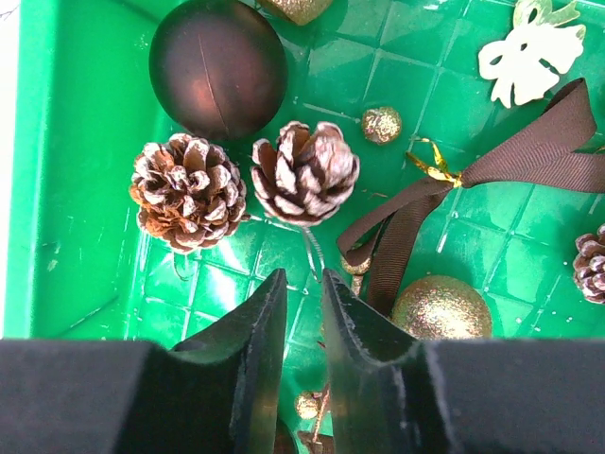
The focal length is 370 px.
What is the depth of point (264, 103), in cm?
12.5
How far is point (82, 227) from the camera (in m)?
0.136
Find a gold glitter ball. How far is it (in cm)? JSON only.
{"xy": [441, 307], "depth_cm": 13.8}
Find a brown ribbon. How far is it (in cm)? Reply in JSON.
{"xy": [529, 152], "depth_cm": 13.2}
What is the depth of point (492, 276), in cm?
16.2
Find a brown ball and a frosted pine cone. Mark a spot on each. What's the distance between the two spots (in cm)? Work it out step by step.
Brown ball: at (217, 67), depth ≈ 11.4 cm
Frosted pine cone: at (304, 171), depth ≈ 12.5 cm
Gap across the image ≈ 4.1 cm
Depth gap = 12.5 - 11.4 = 1.1 cm
Total distance = √(gap across the image² + depth gap²) = √(4.1² + 1.1²) = 4.2 cm
